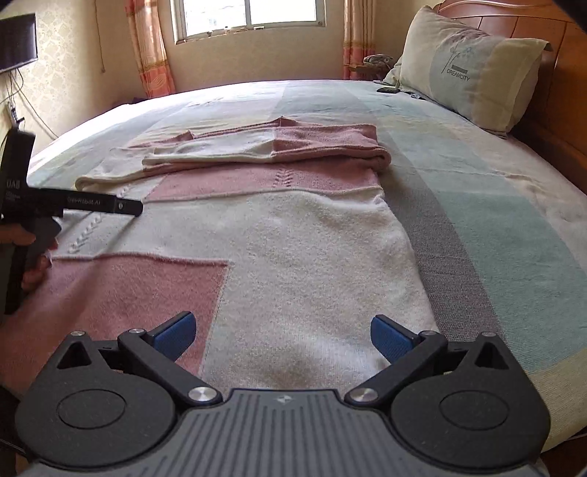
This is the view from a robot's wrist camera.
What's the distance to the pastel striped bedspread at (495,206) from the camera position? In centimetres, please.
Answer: Roughly 26.0 cm
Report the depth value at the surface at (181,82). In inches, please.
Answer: Roughly 83.6 in
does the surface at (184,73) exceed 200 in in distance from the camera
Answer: No
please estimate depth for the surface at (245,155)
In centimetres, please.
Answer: Roughly 35.4 cm
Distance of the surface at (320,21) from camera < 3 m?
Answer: Yes
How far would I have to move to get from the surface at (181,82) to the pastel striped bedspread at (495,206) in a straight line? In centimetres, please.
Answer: Roughly 274.4 cm
